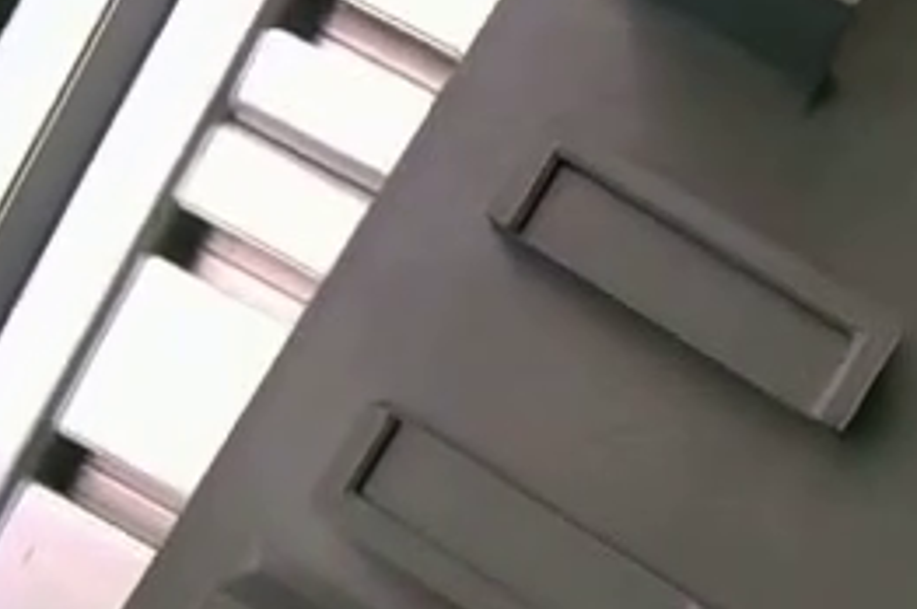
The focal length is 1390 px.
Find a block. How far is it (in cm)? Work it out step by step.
Location: (621, 229)
Edges: (531, 175), (873, 380)
Span in pixels = sqrt((873 - 531)^2 + (380 - 175)^2) = 399 px
True span ≈ 5.5 cm
Depth = focal length * true span / span in pixels = 1390 * 5.5 / 399 = 19.2 cm
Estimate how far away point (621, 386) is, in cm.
20.2
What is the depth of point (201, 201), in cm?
21.4
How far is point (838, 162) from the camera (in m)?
0.20
